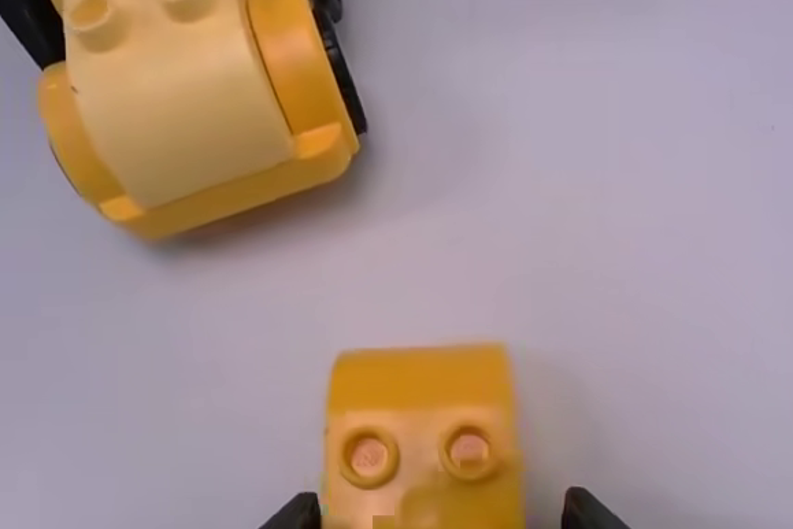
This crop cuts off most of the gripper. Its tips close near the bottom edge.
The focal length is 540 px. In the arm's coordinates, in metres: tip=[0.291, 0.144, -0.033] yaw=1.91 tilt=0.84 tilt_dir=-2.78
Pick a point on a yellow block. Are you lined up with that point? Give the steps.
Yellow block: pixel (421, 522)
Going straight down, the gripper lands at: (443, 521)
Offset right in the picture: about -0.003 m
Offset up in the picture: about -0.001 m
Picture right, in the arm's axes = (cos(yaw), sin(yaw)) = (cos(1.91), sin(1.91)) = (-0.333, 0.943)
Picture up, in the arm's axes = (-sin(yaw), cos(yaw)) = (-0.943, -0.333)
Move = offset right * picture right + offset up * picture up = -0.003 * (-0.333, 0.943) + (-0.001) * (-0.943, -0.333) = (0.002, -0.002) m
Goal = tip + move = (0.291, 0.144) + (0.002, -0.002) = (0.293, 0.142) m
Distance to move = sqrt(0.002^2 + (-0.002)^2) = 0.003 m
Lined up (within 0.02 m)? 0.003 < 0.02, so yes
